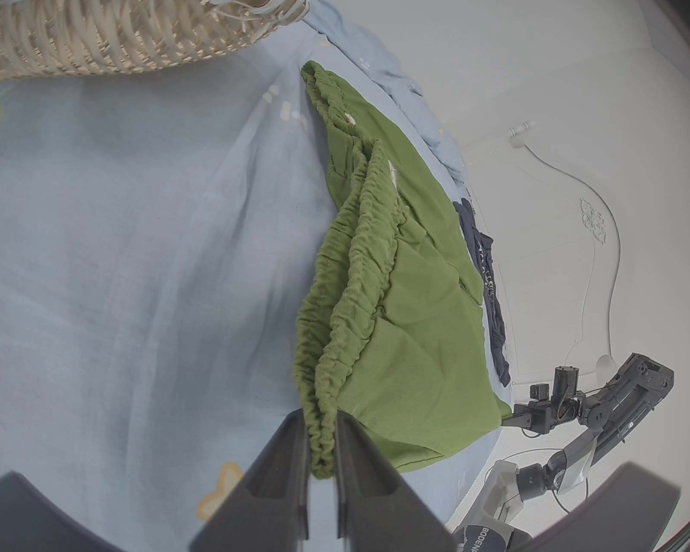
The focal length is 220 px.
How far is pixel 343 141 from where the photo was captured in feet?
0.478

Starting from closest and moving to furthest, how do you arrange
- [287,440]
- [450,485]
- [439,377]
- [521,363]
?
1. [287,440]
2. [439,377]
3. [450,485]
4. [521,363]

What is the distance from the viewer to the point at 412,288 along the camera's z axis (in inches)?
4.84

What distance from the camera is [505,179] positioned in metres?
1.035

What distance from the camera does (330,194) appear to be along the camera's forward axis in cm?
16.1

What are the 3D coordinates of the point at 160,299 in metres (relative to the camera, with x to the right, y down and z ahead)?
(-0.066, 0.007, 0.064)

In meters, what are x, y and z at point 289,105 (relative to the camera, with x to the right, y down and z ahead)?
(-0.042, -0.143, 0.157)

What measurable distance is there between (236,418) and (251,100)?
0.189 metres

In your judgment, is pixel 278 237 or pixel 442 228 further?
pixel 442 228

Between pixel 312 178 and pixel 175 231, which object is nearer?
pixel 175 231

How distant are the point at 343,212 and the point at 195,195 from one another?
0.073 m

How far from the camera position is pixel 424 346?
0.409 feet

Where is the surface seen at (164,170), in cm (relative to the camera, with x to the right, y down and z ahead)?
(-7.8, -5.0, 7.6)

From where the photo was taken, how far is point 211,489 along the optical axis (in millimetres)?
51

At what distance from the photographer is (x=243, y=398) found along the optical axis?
7.6 cm

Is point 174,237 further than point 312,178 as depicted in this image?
No

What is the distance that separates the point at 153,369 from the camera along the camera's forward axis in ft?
0.179

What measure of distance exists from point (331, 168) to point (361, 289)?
0.335 ft

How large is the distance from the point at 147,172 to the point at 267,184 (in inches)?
2.48

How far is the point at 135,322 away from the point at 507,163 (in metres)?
1.539

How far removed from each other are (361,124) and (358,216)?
134 millimetres

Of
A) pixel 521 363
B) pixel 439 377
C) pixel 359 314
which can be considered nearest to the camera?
pixel 359 314

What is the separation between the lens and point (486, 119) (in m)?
1.281
